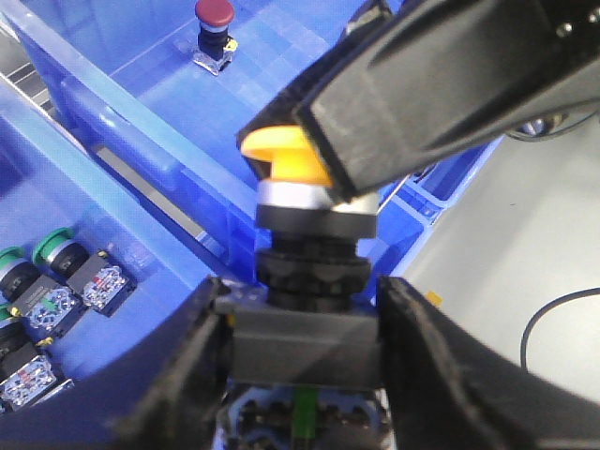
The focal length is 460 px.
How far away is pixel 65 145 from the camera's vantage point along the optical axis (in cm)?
27.3

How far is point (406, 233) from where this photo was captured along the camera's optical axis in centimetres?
98.9

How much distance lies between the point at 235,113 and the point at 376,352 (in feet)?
1.411

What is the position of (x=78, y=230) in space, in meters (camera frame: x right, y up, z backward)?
(-0.189, -0.022, -0.393)

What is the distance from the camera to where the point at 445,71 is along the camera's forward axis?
0.288ft

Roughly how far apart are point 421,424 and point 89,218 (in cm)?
29.7

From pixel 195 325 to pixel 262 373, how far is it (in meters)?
0.019

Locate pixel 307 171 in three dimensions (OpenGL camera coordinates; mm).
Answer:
(1, 7, -104)

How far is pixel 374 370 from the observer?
103 millimetres

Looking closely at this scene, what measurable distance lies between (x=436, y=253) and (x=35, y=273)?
1137mm

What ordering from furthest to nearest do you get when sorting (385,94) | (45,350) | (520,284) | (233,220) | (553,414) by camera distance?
1. (520,284)
2. (45,350)
3. (233,220)
4. (385,94)
5. (553,414)

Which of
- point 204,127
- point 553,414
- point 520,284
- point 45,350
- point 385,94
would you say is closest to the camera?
point 553,414

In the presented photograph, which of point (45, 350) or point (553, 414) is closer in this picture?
point (553, 414)

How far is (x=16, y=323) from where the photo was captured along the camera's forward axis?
35.2 centimetres

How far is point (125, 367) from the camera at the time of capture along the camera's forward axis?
0.077 m

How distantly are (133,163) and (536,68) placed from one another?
29.5 centimetres

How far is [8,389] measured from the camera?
332mm

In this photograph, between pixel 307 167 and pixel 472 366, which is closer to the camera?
pixel 472 366

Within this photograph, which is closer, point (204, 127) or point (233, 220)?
point (233, 220)

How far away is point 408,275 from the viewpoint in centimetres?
130.1

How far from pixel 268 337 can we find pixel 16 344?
1.073 ft

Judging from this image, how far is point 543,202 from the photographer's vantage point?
4.679ft

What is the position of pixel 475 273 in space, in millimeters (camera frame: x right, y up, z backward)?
(493, -195, -1302)
